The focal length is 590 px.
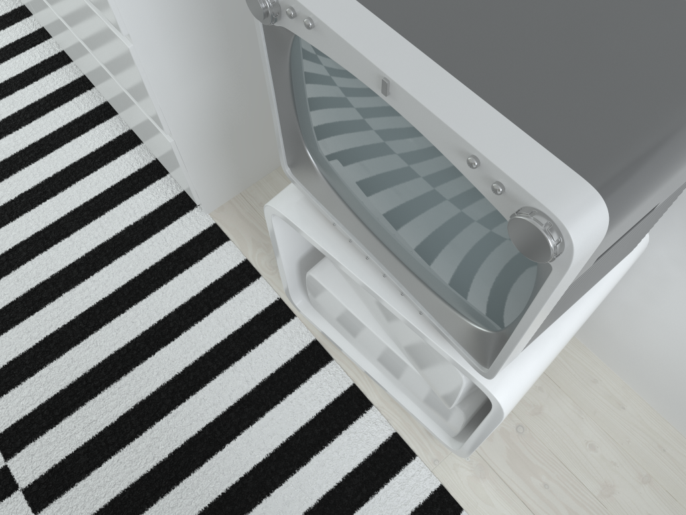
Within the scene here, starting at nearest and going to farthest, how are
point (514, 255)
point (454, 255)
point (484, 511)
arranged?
point (514, 255), point (454, 255), point (484, 511)

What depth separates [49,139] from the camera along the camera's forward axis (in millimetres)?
1555

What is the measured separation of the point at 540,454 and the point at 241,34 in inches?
38.8

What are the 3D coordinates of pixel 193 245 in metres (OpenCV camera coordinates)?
(-0.35, -0.03, 1.39)

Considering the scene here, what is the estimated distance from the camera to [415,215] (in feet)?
2.06

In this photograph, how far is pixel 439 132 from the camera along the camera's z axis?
475 millimetres

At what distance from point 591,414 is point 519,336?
2.41ft

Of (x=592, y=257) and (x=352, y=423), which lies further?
(x=352, y=423)

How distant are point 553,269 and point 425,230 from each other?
188 mm

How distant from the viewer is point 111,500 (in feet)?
3.72

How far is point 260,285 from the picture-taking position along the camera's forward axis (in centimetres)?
134

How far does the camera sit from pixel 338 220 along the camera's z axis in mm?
815

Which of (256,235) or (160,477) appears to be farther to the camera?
(256,235)

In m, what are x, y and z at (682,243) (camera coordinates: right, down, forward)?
(0.50, -0.02, 0.88)

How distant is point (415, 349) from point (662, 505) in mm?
625

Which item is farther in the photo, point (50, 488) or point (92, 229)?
point (92, 229)

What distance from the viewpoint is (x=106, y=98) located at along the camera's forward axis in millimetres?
1539

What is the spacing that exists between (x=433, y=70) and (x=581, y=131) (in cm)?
13

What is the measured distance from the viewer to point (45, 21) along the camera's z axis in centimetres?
157

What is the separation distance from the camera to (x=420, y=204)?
1.99ft

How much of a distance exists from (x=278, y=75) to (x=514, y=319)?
1.26ft

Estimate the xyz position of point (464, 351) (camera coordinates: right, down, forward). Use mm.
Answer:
(148, 114, 723)

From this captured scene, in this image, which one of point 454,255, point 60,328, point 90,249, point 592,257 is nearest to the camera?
point 592,257
